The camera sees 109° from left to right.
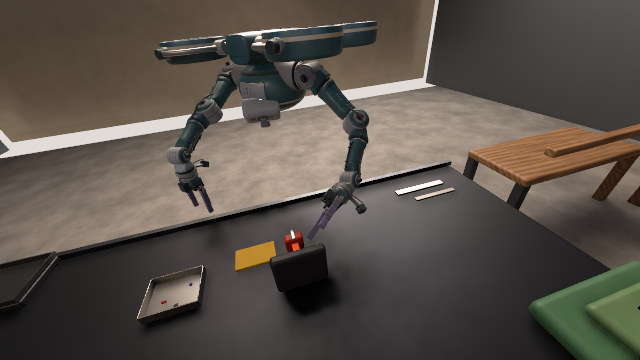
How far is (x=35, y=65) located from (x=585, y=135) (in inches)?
301.74

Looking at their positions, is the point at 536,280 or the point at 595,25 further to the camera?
the point at 595,25

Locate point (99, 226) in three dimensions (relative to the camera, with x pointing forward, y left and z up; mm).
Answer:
(2198, 2097, -442)

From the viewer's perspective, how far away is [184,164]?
0.795 m

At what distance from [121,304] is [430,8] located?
713.7 cm

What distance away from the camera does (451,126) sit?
11.305ft

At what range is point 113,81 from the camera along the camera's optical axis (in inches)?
175.85

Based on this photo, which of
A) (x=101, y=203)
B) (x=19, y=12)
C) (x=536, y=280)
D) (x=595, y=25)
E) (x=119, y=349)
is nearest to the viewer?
(x=119, y=349)

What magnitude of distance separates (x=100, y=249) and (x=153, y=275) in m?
0.293

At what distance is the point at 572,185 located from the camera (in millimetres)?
2130

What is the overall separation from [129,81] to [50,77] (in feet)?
3.941

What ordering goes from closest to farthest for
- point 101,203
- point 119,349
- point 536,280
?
point 119,349 → point 536,280 → point 101,203

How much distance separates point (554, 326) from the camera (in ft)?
1.632

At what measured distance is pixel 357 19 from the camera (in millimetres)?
5074

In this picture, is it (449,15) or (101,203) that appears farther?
(449,15)

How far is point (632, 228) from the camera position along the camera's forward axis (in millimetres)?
1687

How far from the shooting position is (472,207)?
87.1cm

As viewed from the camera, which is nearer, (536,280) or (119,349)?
(119,349)

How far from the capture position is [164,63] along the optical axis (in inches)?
178.75

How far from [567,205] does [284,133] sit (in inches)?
132.11

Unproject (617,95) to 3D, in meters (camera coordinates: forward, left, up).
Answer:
(2.757, -3.550, 1.008)

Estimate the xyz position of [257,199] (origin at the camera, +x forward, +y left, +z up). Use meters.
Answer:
(2.346, 0.635, -0.198)

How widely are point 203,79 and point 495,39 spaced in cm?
553.1
